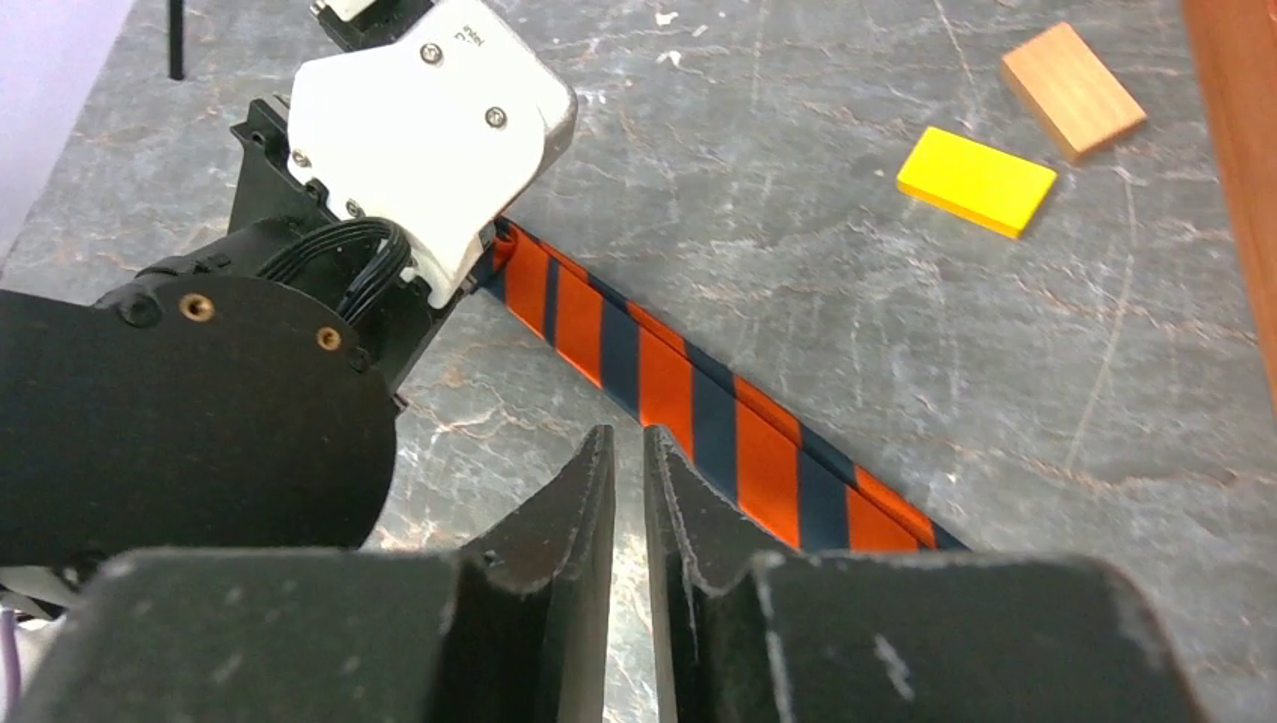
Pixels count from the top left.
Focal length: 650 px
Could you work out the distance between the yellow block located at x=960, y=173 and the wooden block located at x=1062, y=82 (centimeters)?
4.8
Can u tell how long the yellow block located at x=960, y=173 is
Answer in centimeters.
5.0
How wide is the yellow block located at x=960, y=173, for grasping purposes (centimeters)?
2.8
